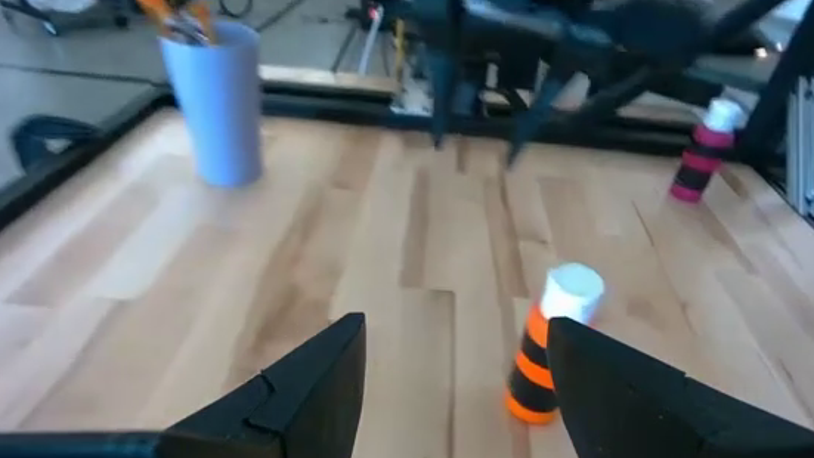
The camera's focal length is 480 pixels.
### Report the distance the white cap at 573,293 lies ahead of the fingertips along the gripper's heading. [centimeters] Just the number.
10.6

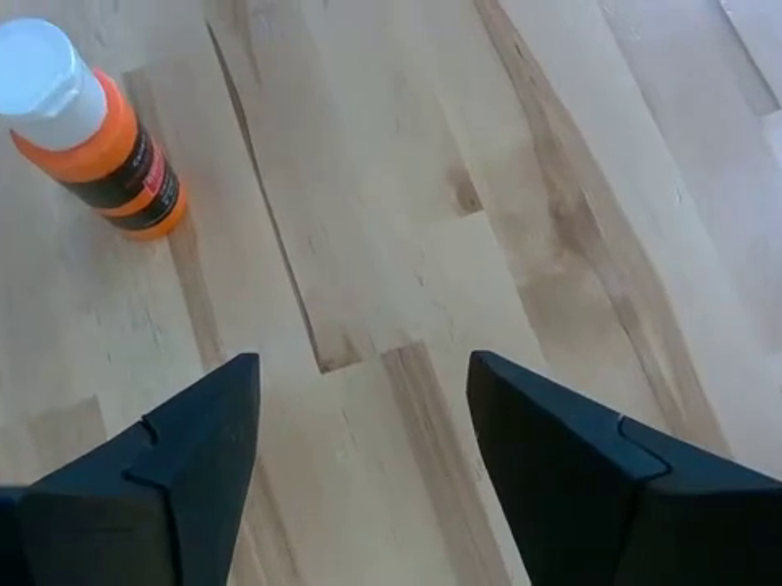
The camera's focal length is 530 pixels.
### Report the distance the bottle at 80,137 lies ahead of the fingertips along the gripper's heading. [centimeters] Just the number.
5.2

